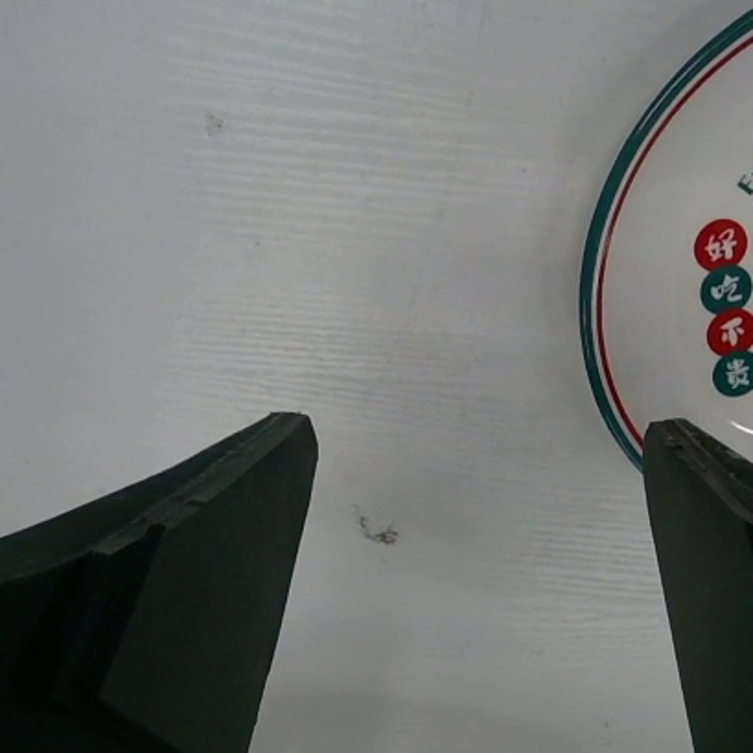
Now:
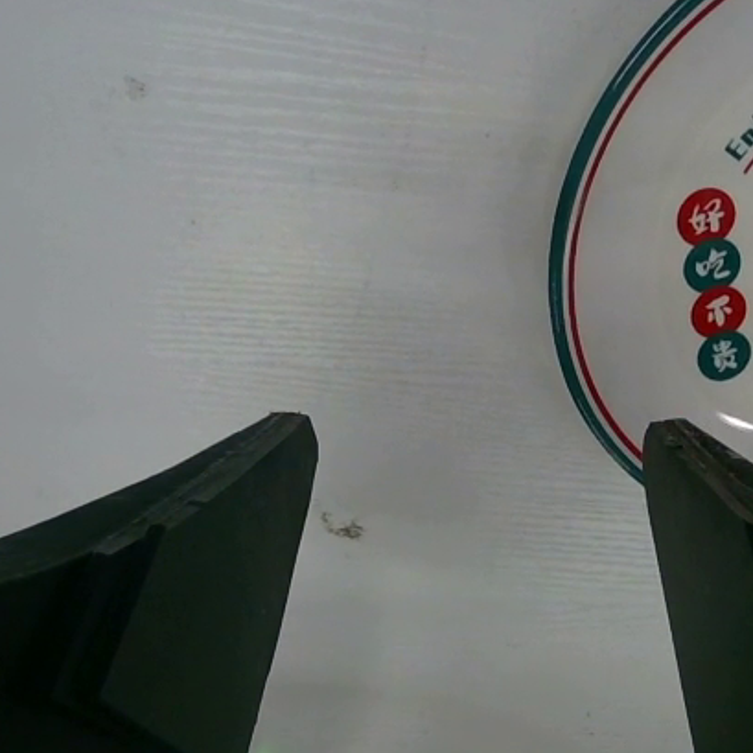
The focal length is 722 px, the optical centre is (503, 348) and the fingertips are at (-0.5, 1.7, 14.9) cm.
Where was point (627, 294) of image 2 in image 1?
[649, 315]
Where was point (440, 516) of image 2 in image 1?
[470, 523]
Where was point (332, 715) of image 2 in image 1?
[356, 722]
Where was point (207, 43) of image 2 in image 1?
[279, 86]
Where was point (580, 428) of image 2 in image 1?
[606, 440]
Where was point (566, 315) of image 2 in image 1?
[594, 333]
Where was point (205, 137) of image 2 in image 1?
[273, 168]
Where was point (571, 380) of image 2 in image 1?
[598, 394]
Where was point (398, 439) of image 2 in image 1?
[434, 448]
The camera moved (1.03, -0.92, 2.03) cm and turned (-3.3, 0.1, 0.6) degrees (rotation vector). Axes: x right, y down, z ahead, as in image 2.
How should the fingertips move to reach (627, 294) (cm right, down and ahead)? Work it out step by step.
Match in image 1: (649, 315)
Lens distortion: small
Without the rotation = (649, 315) rotated by (3.3, -0.1, -0.6) degrees = (648, 272)
Parallax in y = 272 - 294 = -22 px
Pixels from centre = 272 - 348 = -76 px
Depth = (focal length × move down - pixels from centre × move ahead) / parallax = (722 × (-0.92) - (-76) × 2.03) / (-22) = (-664.24 - (-154.28)) / (-22) = -509.96 / (-22) = 23.2 cm
Right of the camera = (x - centre x) × depth / focal length = (627 - 503) × 23.2 / 722 = 4.0 cm
Down from the camera = (y - centre y) × depth / focal length = (294 - 348) × 23.2 / 722 = -1.7 cm
Offset = (right, down, depth) - fingertips = (4.0, -1.7, 23.2) - (-0.5, 1.7, 14.9) = (4.5, -3.4, 8.3) cm
Would closing now pinch that exact spot? no
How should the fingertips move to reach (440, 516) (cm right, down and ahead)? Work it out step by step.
Match in image 1: (470, 523)
Lens distortion: small
Without the rotation = (470, 523) rotated by (3.3, -0.1, -0.6) degrees = (471, 480)
Parallax in y = 480 - 516 = -36 px
Pixels from centre = 480 - 348 = 132 px
Depth = (focal length × move down - pixels from centre × move ahead) / parallax = (722 × (-0.92) - 132 × 2.03) / (-36) = (-664.24 - 267.96) / (-36) = -932.2 / (-36) = 25.9 cm
Right of the camera = (x - centre x) × depth / focal length = (440 - 503) × 25.9 / 722 = -2.3 cm
Down from the camera = (y - centre y) × depth / focal length = (516 - 348) × 25.9 / 722 = 6.0 cm
Offset = (right, down, depth) - fingertips = (-2.3, 6.0, 25.9) - (-0.5, 1.7, 14.9) = (-1.8, 4.3, 11.0) cm
Would closing now pinch that exact spot? no
